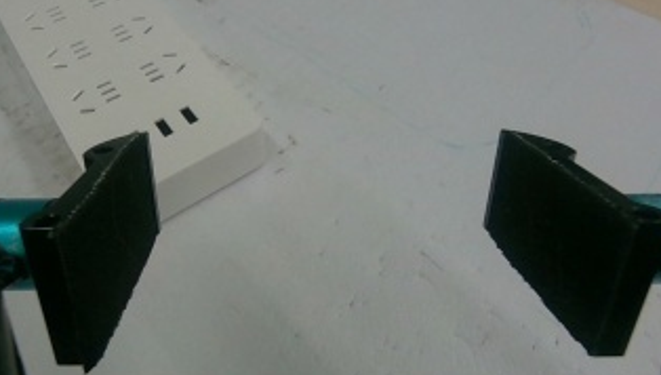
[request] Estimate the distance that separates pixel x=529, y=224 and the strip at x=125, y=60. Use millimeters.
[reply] Approximately 224 mm.
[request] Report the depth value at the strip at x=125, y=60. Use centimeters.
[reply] Approximately 24.2 cm.
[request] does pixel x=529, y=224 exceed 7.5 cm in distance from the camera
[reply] Yes.
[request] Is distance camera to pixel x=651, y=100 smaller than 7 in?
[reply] No.
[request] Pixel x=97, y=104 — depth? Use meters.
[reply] Approximately 0.222 m.
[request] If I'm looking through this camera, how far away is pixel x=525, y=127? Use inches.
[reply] Approximately 10.6 in.
